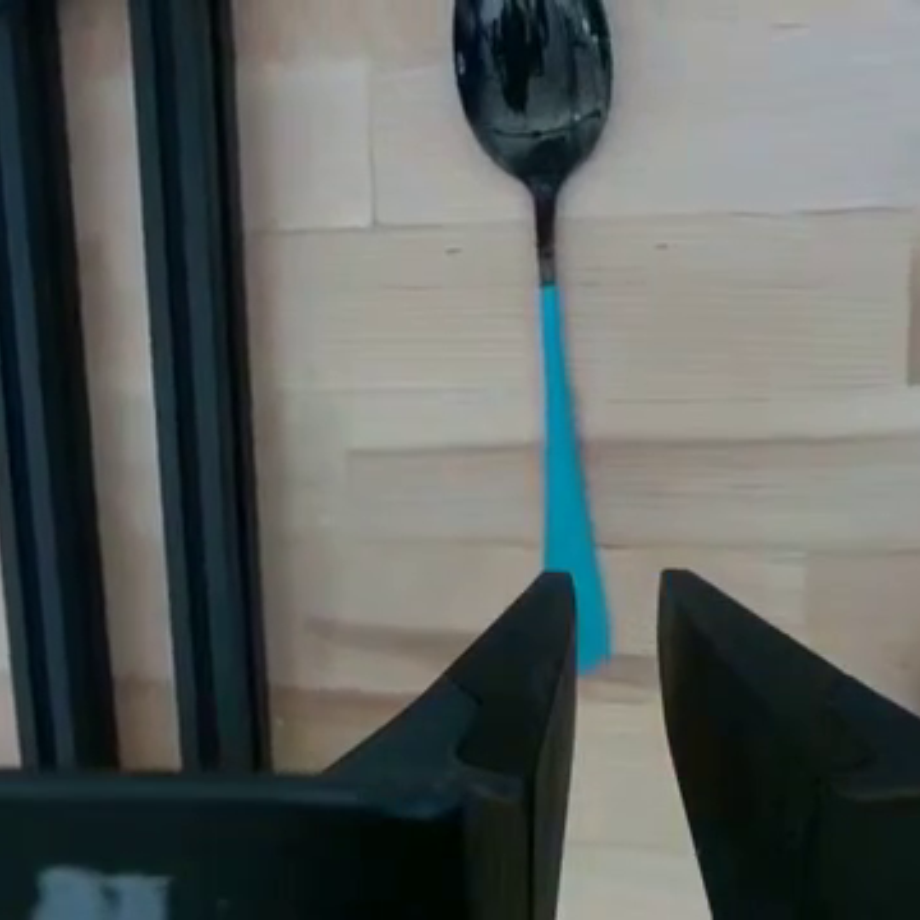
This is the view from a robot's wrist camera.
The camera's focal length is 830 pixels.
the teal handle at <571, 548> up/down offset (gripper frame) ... Down: 5 centimeters.
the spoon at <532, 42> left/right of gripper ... Left.
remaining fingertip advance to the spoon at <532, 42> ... 14 centimeters.
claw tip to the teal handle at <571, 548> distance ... 13 centimeters.
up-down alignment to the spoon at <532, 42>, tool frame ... Up: 9 centimeters.
